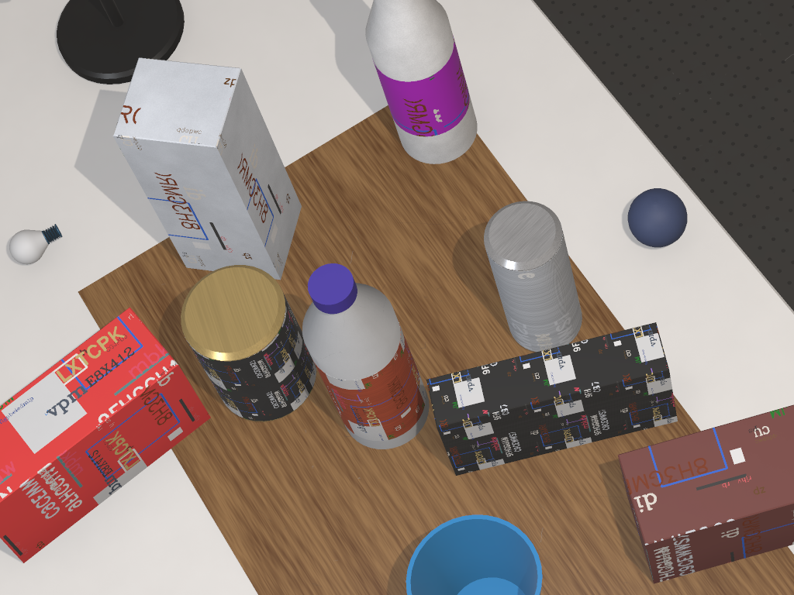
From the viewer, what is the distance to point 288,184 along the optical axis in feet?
5.355

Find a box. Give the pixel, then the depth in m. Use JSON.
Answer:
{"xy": [208, 165], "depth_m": 1.501}

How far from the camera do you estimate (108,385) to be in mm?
1523

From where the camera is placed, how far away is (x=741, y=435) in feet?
4.727

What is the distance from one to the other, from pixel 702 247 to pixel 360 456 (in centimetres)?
29.0

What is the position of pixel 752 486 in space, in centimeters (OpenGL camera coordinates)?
(23.0, -12.2, -142.3)

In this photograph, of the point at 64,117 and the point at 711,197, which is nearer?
the point at 64,117

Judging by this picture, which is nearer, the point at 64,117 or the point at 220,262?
the point at 220,262

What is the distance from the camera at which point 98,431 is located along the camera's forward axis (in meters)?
1.514

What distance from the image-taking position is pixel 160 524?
1.569 metres

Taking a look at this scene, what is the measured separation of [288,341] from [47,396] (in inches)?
6.75

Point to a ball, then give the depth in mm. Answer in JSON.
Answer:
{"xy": [657, 218], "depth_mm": 1565}

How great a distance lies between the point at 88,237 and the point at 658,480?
20.02 inches

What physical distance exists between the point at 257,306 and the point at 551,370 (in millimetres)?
206

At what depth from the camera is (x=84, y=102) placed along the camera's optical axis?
5.745ft

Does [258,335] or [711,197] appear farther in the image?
[711,197]

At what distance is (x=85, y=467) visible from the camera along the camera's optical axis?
153.7 centimetres

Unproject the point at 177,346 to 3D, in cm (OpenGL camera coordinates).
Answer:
(-16.3, -3.6, -163.3)

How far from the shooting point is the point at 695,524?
141.8 cm
